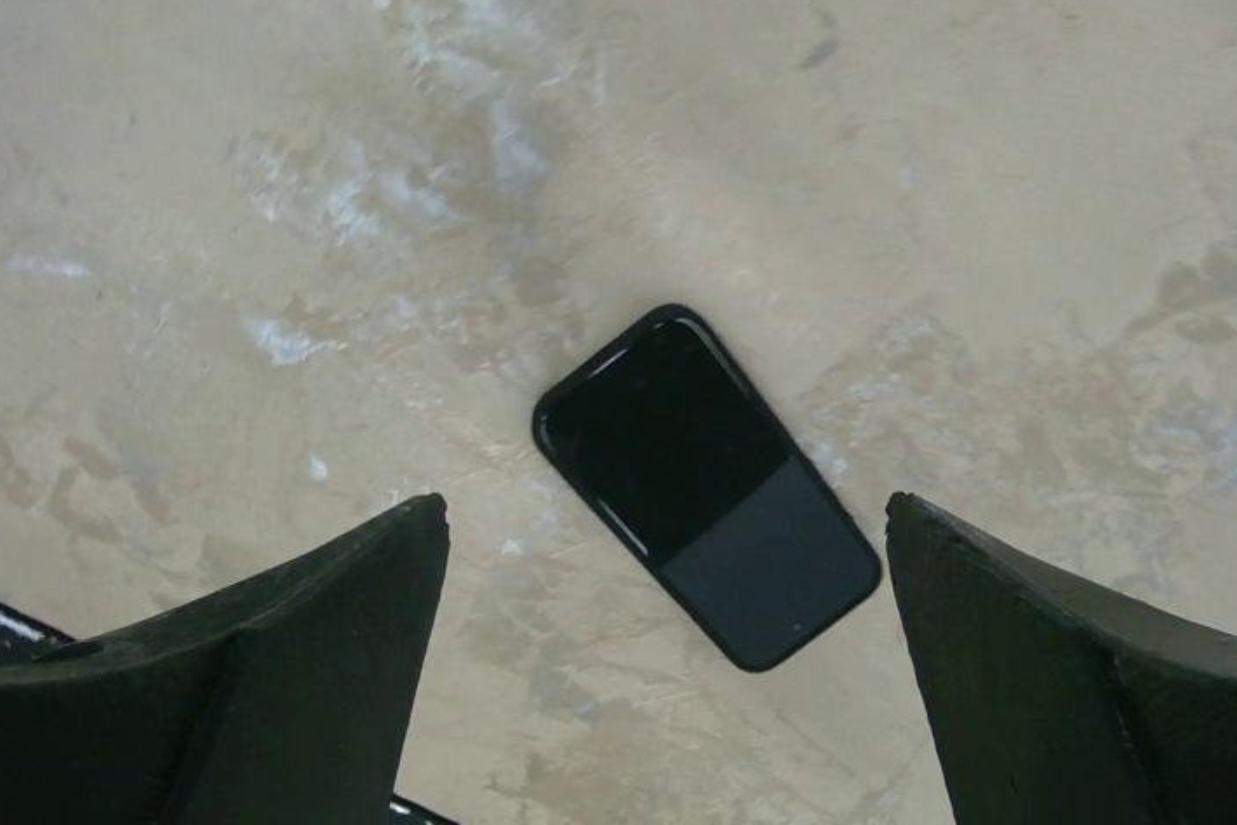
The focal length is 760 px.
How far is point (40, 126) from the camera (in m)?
0.22
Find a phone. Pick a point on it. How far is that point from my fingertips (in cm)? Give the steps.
Where the fingertips would meet: pixel (662, 551), depth ~ 14.8 cm
Phone: pixel (665, 441), depth ~ 28.2 cm
Forward = object depth - fingertip depth = 28.2 - 14.8 = 13.4 cm
Right of the fingertips ~ 0.0 cm
Down from the fingertips ~ -1.7 cm
Distance = sqrt(forward**2 + right**2 + down**2) = sqrt(13.4**2 + 0.0**2 + (-1.7)**2) = 13.5 cm
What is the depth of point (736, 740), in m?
0.34
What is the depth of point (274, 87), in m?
0.23
